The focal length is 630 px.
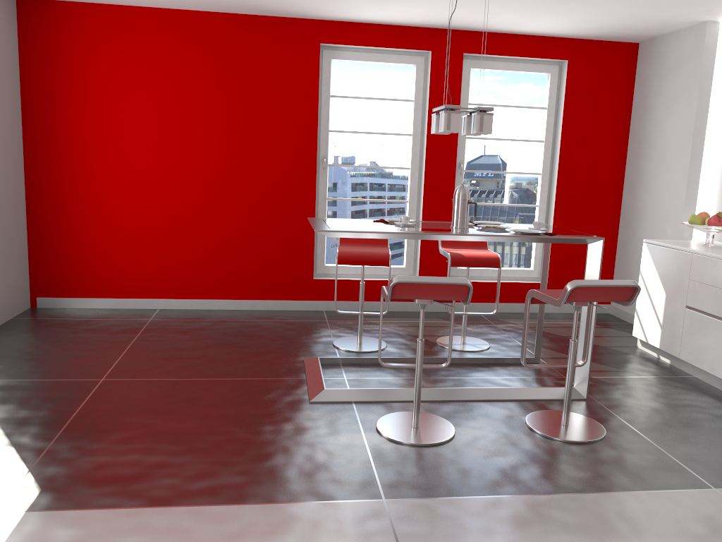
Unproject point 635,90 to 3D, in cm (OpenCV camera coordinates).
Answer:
(260, -170, 592)

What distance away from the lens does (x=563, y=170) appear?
5.98 meters

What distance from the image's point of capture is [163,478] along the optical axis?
2688 mm

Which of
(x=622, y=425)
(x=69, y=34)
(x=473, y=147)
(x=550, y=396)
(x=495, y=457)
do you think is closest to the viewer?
(x=495, y=457)

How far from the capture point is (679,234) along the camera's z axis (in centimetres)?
524

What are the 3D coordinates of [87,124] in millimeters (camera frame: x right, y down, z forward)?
(-2345, -1253, 5353)

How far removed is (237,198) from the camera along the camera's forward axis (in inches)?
221

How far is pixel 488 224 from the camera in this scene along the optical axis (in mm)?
4146

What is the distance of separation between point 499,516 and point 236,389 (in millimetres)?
1832

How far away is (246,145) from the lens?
18.2 feet

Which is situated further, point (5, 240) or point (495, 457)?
point (5, 240)

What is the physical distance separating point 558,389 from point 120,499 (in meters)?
2.59

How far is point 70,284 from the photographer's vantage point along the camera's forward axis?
219 inches

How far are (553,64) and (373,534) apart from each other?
4970 millimetres

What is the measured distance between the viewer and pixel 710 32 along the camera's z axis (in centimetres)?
496

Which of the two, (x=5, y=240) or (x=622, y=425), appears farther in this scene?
(x=5, y=240)

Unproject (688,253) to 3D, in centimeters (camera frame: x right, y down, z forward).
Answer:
(230, -13, 440)

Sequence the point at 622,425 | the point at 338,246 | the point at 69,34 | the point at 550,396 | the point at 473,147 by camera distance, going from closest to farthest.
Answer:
the point at 622,425 < the point at 550,396 < the point at 338,246 < the point at 69,34 < the point at 473,147

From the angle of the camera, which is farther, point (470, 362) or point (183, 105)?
point (183, 105)

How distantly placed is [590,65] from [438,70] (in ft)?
4.79

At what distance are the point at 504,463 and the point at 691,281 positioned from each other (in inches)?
90.7

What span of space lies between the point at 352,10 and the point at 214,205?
2.04 metres

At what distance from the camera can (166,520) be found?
238 centimetres
